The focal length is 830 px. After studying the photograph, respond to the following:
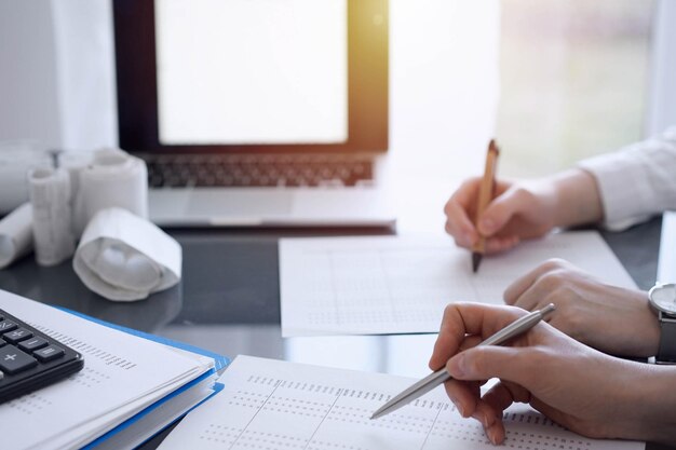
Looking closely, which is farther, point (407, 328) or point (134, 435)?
point (407, 328)

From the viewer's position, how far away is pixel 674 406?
61cm

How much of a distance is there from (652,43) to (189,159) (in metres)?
1.20

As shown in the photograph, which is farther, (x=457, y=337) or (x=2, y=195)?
(x=2, y=195)

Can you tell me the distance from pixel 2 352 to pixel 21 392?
49mm

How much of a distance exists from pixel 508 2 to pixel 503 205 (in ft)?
4.57

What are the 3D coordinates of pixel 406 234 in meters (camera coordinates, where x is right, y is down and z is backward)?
(0.09, 0.01, -1.10)

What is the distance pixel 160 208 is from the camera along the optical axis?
1.16 metres

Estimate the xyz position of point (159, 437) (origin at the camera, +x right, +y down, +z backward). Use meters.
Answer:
(-0.13, 0.16, -0.61)

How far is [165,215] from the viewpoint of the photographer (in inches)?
44.6

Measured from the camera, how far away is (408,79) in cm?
175

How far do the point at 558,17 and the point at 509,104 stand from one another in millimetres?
275

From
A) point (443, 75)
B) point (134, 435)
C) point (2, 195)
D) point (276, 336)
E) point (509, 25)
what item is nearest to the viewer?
point (134, 435)

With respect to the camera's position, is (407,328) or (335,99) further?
(335,99)

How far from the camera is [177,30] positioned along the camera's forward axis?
1180 mm

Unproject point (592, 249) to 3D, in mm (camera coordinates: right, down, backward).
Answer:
(315, 31, -1023)

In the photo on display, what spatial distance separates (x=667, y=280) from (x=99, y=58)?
937mm

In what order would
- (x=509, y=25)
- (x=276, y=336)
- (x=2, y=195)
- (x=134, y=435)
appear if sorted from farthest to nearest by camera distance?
(x=509, y=25) → (x=2, y=195) → (x=276, y=336) → (x=134, y=435)

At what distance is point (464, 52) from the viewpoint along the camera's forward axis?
177cm

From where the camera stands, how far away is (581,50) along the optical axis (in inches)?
96.1

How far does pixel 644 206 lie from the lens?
3.67 ft

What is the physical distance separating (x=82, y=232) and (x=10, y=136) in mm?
333

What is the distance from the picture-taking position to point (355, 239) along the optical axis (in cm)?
107
